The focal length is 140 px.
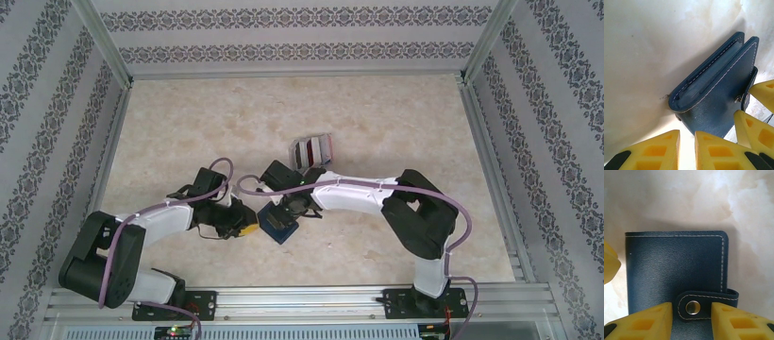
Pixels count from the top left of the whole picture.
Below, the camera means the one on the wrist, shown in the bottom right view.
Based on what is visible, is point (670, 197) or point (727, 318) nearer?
point (727, 318)

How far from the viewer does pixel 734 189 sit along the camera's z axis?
0.330ft

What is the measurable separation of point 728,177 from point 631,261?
93 millimetres

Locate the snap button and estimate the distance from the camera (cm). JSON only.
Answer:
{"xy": [691, 307], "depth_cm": 9.2}

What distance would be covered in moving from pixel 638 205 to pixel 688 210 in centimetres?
4.2

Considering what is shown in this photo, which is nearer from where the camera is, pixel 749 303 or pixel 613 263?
pixel 613 263

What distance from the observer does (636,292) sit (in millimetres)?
102

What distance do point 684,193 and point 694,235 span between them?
0.038 metres

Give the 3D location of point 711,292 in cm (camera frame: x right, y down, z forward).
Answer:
(1.5, 2.5, 9.1)

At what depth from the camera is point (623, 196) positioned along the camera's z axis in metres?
0.115

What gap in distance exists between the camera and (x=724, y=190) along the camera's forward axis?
102mm

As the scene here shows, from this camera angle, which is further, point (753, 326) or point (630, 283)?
point (630, 283)

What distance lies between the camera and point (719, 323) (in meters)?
0.068

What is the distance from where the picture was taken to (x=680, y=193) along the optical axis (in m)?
0.107

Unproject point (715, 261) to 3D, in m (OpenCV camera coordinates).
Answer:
(0.018, 0.005, 0.091)

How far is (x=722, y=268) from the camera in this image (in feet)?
0.302

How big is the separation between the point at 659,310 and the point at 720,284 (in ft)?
0.138

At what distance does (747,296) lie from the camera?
0.107 meters
